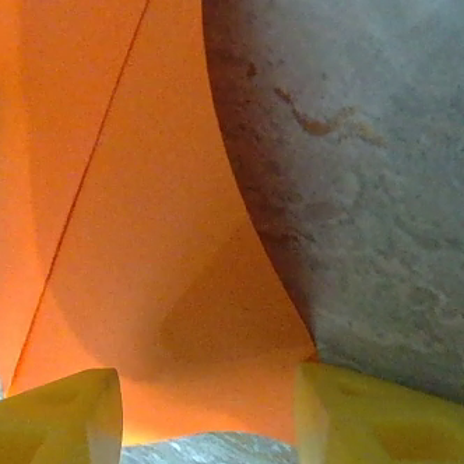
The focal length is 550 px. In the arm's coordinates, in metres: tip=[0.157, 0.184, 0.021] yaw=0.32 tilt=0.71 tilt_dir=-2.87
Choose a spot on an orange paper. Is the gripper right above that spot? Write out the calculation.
Orange paper: at (125, 262)
Going straight down, the gripper lands at: (233, 369)
Gap right in the picture ≈ -0.024 m
Gap up in the picture ≈ 0.014 m
Picture right, in the arm's axes = (cos(yaw), sin(yaw)) = (cos(0.32), sin(0.32)) = (0.949, 0.315)
Picture up, in the arm's axes = (-sin(yaw), cos(yaw)) = (-0.315, 0.949)
Move = gap right × picture right + gap up × picture up = -0.024 × (0.949, 0.315) + 0.014 × (-0.315, 0.949) = (-0.027, 0.006) m
Goal = tip + move = (0.157, 0.184) + (-0.027, 0.006) = (0.130, 0.190) m
Length of the move = √((-0.027)² + 0.006²) = 0.028 m
Lined up (within 0.02 m)? 0.028 ≥ 0.02, so no
